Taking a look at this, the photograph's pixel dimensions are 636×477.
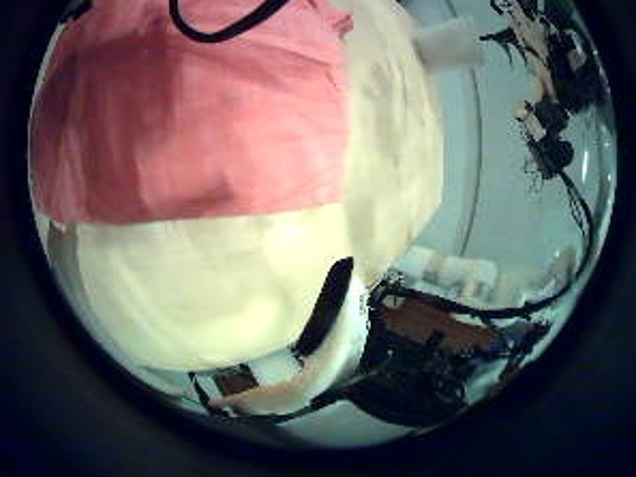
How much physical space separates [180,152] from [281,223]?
12.2 cm

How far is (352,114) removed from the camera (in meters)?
0.174

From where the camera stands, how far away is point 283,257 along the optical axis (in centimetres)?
20.9

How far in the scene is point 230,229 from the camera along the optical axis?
15.5 cm

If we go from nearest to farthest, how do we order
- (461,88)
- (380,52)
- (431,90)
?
(380,52) < (431,90) < (461,88)

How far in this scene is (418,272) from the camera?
0.450 meters

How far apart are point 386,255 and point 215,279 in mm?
343

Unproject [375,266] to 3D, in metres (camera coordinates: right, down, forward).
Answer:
(0.125, 0.068, 0.374)

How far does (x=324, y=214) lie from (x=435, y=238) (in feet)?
4.615

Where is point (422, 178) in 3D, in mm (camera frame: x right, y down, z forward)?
(306, -143, 400)

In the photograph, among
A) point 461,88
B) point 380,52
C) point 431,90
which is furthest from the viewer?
point 461,88

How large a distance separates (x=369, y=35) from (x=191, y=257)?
423 mm

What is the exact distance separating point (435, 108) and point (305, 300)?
67.3cm

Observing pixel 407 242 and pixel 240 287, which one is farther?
pixel 407 242

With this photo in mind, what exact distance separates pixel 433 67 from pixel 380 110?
0.384 m

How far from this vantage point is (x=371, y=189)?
0.259 metres

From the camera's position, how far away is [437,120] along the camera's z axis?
387 millimetres

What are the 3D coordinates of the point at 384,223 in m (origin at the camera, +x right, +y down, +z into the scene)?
(0.134, -0.023, 0.328)

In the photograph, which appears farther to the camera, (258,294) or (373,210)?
(373,210)

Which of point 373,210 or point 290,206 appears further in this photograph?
point 373,210

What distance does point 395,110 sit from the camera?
0.224m

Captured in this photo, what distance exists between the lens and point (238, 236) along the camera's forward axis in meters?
0.164

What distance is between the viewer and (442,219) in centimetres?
110.2
